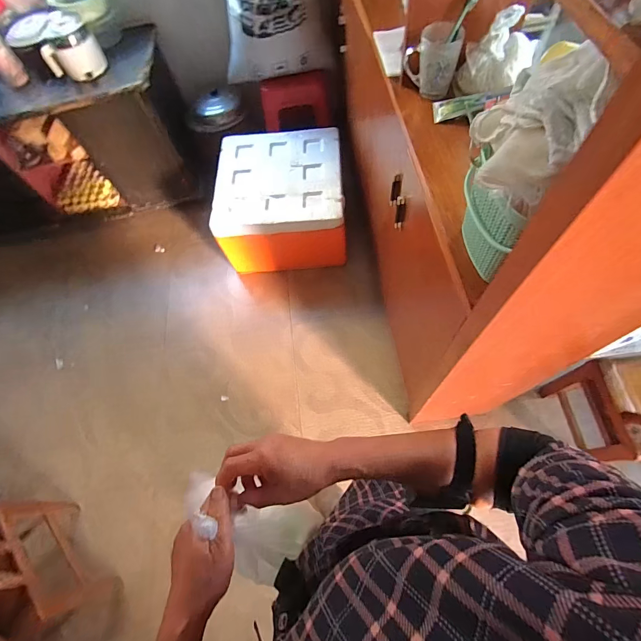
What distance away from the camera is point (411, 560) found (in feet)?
0.78

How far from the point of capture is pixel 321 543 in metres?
0.46

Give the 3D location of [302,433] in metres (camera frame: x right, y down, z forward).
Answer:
(-0.072, 0.443, 1.366)

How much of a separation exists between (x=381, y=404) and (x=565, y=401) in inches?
25.06

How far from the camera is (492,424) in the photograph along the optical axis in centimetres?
136.9

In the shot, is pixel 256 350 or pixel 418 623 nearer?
pixel 418 623

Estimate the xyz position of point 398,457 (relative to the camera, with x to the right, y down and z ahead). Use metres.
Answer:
(0.083, 0.147, 0.375)

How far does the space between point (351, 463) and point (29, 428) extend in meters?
1.66

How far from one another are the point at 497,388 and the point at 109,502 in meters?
1.39

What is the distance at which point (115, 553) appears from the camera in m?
1.22

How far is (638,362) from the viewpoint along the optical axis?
1.11 m

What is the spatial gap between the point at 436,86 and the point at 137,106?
3.954ft

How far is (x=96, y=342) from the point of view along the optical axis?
1.58 m

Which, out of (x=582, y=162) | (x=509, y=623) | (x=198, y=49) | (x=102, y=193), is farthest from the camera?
(x=102, y=193)

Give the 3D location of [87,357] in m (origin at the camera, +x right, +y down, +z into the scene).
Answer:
(-1.022, 0.164, 1.544)

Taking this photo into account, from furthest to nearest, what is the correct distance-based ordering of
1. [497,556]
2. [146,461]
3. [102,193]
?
[102,193] > [146,461] > [497,556]

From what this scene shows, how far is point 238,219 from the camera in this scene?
4.622 feet

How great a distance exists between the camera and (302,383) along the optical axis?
144.2 centimetres

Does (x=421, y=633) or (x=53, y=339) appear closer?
(x=421, y=633)

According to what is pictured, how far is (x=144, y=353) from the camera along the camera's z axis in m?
1.57

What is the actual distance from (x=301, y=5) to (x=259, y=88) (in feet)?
1.17

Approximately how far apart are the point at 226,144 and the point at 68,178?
2.791 feet

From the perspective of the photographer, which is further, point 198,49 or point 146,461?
point 198,49
